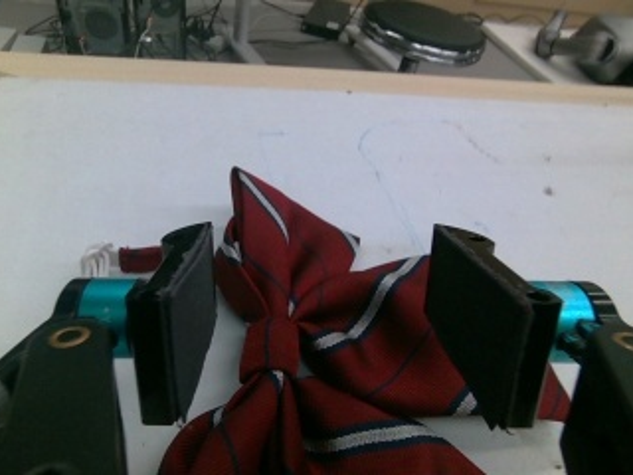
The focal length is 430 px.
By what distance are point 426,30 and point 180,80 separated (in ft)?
3.06

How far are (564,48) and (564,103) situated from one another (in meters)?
2.29

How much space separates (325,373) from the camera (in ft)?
0.40

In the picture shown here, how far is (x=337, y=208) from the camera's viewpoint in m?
0.19

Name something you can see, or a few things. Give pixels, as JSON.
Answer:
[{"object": "bow tie", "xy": [327, 327]}]

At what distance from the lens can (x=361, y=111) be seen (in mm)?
251

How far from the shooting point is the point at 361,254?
171mm

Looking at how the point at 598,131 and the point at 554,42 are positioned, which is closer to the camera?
the point at 598,131

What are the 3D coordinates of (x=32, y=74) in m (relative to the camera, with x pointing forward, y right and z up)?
(0.244, -0.172, 0.099)

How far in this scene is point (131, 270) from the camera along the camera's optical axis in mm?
129

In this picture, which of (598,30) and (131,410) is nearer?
(131,410)

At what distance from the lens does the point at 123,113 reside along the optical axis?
0.675ft

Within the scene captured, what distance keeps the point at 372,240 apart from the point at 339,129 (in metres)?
0.08

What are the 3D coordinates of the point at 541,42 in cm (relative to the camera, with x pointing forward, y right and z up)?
(228.7, 114.3, 99.9)

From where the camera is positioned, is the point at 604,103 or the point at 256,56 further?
the point at 256,56

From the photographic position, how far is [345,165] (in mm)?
212

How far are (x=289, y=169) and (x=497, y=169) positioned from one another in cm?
11.4

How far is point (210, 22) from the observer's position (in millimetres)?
1705
